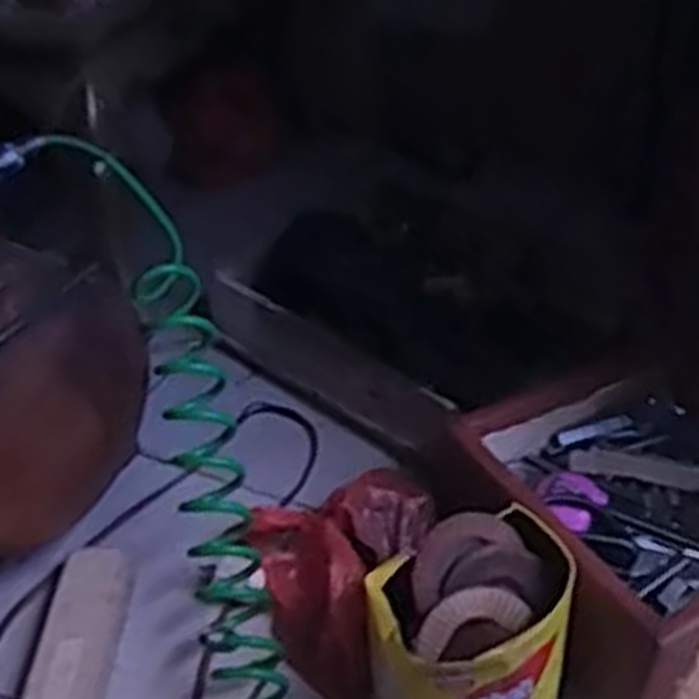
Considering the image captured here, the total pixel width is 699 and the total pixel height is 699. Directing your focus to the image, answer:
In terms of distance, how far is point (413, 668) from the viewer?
0.78 metres

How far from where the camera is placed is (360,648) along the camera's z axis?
2.896 ft

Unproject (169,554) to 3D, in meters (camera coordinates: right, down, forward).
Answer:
(-0.167, 0.191, 1.066)

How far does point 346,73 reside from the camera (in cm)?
150.6

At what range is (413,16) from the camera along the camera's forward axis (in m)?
1.50

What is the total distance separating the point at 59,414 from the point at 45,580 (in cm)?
19.9

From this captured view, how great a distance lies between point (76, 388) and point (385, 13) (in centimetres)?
78.8

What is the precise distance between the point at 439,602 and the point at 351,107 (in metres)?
0.85

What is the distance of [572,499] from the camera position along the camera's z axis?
0.98 m

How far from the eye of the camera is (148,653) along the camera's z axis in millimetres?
966

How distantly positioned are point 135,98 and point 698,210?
0.60 metres

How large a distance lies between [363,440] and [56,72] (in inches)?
18.25

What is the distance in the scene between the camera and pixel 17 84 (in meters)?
1.13

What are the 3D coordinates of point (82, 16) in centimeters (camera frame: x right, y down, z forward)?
(-24.7, -30.8, 109.3)

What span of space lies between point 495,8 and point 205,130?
0.43 metres

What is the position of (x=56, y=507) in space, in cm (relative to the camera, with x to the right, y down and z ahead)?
(-24.5, 13.3, 96.1)

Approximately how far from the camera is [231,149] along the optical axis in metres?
1.43

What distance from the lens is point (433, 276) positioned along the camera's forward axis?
1203 millimetres
